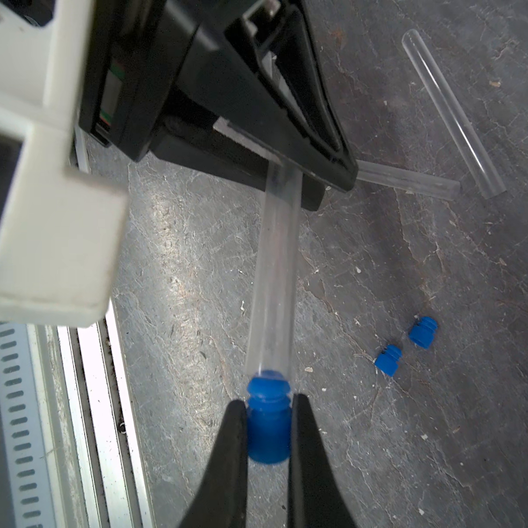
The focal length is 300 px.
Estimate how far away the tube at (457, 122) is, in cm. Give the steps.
Real size ≈ 15.5 cm
Edge pixels: (408, 30), (496, 195)
Size in pixels = √((496 - 408)² + (195 - 30)²) = 187 px
Depth = focal length × real size / size in pixels = 300 × 15.5 / 187 = 24.9 cm
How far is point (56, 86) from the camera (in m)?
0.06
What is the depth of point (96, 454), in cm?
26.8
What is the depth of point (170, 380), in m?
0.26
